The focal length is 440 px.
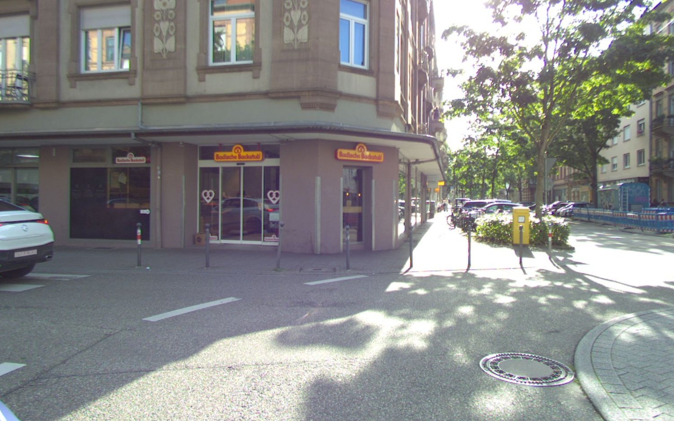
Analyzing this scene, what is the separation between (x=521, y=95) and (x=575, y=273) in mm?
7130

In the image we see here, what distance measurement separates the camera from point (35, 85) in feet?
45.8

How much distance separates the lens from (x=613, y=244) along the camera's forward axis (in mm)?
16325

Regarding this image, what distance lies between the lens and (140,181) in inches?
1276

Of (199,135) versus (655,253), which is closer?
(199,135)

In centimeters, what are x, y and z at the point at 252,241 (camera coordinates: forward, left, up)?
(1434, 269, -97)

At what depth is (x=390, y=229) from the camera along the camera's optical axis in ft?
42.3

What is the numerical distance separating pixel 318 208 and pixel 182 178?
408 cm

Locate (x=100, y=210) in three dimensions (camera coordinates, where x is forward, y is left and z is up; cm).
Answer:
(1336, 697, 2)

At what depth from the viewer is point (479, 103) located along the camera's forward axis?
659 inches

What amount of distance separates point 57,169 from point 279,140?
23.4 feet

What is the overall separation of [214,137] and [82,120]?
16.4 ft

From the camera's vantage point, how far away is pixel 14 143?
517 inches

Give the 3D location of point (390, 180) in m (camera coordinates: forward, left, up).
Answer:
(12.83, -1.56, 0.84)

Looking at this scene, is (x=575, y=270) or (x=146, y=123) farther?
(x=146, y=123)

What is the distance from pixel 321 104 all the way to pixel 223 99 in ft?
9.30

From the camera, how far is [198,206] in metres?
13.3

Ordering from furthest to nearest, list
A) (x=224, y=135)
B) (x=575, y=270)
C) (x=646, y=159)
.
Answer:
(x=646, y=159) > (x=224, y=135) > (x=575, y=270)

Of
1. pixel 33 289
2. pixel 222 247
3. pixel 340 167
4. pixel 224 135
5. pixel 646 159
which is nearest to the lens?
pixel 33 289

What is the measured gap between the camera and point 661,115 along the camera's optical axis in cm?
3602

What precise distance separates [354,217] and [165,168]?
18.3ft

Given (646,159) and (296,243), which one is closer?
(296,243)

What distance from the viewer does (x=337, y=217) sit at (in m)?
11.9
